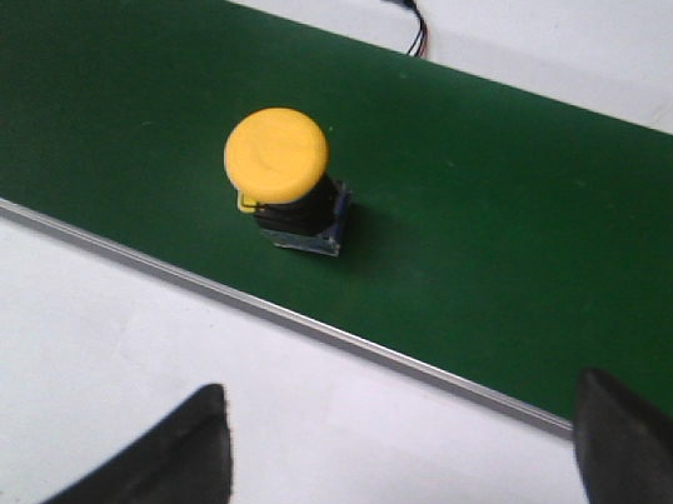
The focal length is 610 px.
The approach-axis offset between the TCP and the yellow button is 4.6 inches.
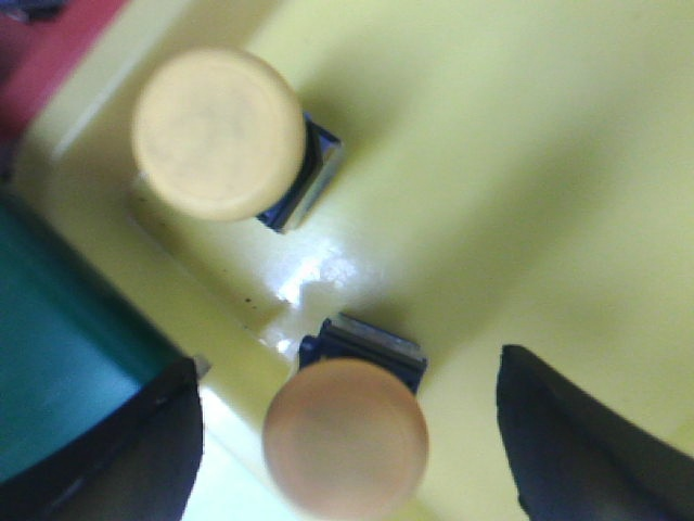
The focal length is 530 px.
The approach-axis offset between the TCP and the round yellow push button seen at x=220, y=130 is 0.9 inches.
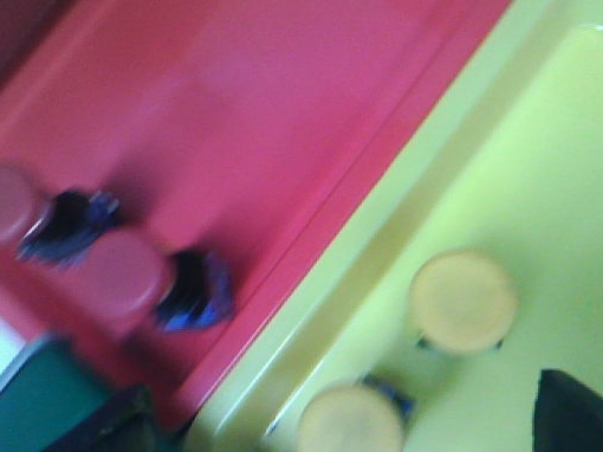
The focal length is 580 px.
The approach-axis offset between the TCP and the red tray seen at x=241, y=117 is 9.2 inches.
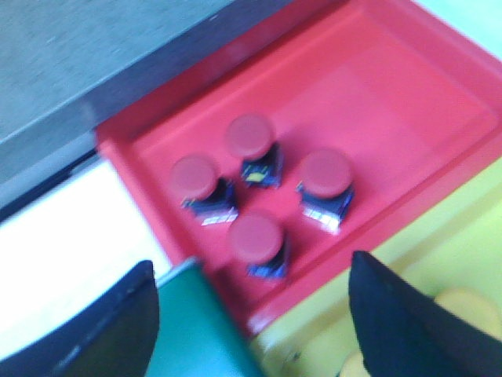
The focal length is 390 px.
The approach-axis offset between the TCP and the yellow tray seen at x=450, y=247 is 6.7 inches.
